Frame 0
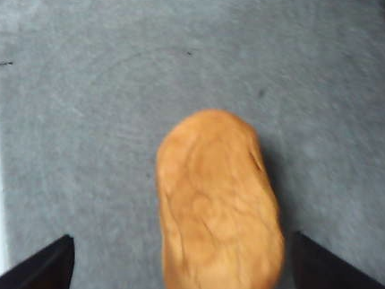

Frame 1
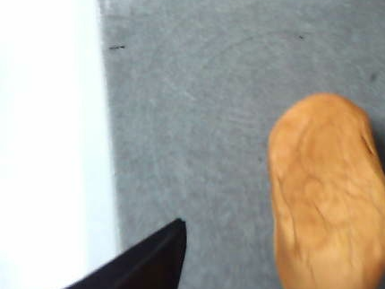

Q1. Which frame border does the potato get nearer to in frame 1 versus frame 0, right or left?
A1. right

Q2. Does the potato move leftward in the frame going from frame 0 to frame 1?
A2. no

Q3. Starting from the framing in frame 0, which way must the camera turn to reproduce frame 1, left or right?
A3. left

